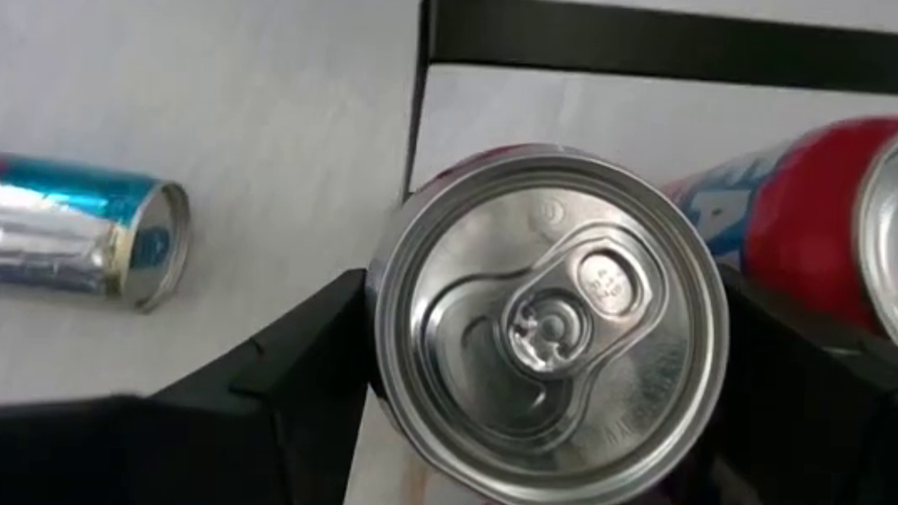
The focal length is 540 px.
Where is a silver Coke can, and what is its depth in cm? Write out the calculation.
Pixel: (547, 305)
Edges: (380, 246), (711, 411)
Span in the image = √((711 - 380)² + (411 - 246)²) = 370 px
True span ≈ 5.9 cm
Depth = focal length · true span / span in the image = 540 · 5.9 / 370 = 8.6 cm
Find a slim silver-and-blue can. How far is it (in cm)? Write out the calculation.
Pixel: (72, 228)
Edges: (54, 288), (73, 164)
Span in the image = √((73 - 54)² + (288 - 164)²) = 125 px
True span ≈ 4.4 cm
Depth = focal length · true span / span in the image = 540 · 4.4 / 125 = 19.0 cm
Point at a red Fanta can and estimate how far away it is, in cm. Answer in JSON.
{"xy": [860, 218], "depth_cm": 10.0}
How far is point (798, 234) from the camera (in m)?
0.107
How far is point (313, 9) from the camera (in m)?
0.260
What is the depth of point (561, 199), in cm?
8.9
